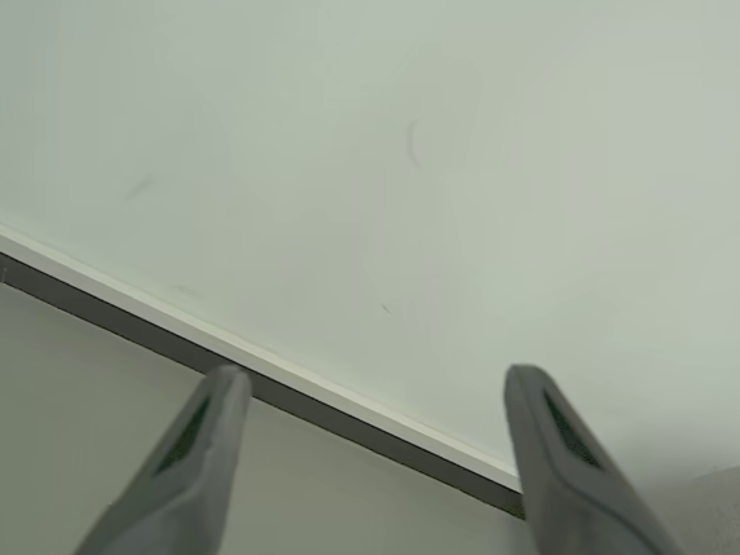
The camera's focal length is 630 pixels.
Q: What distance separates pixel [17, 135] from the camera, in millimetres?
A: 628
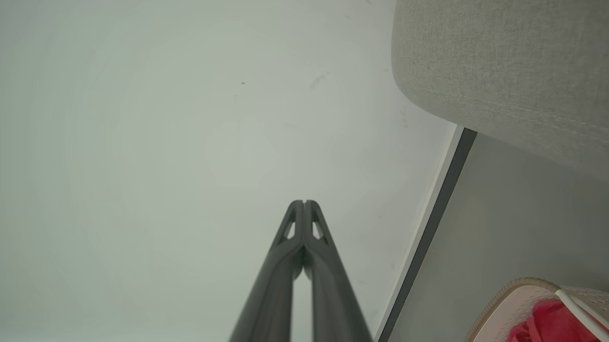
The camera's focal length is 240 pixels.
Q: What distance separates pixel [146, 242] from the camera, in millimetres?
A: 693
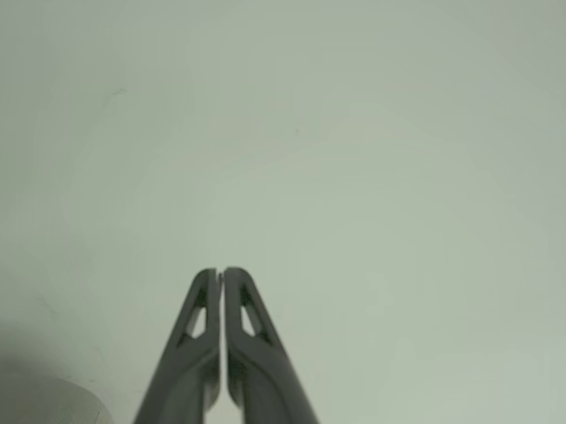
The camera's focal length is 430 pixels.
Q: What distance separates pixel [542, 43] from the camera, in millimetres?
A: 592
